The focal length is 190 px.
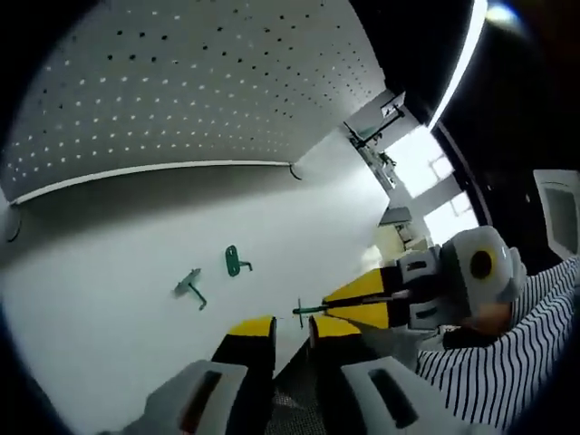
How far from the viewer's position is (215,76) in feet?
0.544

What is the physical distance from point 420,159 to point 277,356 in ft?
18.072

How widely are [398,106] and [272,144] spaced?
213.6 centimetres

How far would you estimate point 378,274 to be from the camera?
0.450 feet

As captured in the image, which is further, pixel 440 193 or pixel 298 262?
pixel 440 193

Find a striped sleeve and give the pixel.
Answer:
(507, 353)

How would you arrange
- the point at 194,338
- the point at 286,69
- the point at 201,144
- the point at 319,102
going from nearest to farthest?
the point at 194,338 < the point at 286,69 < the point at 201,144 < the point at 319,102

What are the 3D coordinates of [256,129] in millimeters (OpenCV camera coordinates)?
(-65, -178, 317)

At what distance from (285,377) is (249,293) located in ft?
0.485

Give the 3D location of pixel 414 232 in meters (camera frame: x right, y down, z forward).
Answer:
(3.406, 0.174, 4.507)

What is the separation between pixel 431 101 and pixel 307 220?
4.653m

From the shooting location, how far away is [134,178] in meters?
0.211

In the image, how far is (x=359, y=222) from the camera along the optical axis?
0.736 m

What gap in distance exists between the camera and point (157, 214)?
222mm

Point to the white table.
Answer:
(109, 299)

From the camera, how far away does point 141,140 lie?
178 mm

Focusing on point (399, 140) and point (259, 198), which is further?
point (399, 140)

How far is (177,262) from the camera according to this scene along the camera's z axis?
215 mm

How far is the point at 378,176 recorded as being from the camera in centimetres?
296.4

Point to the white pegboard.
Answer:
(181, 82)
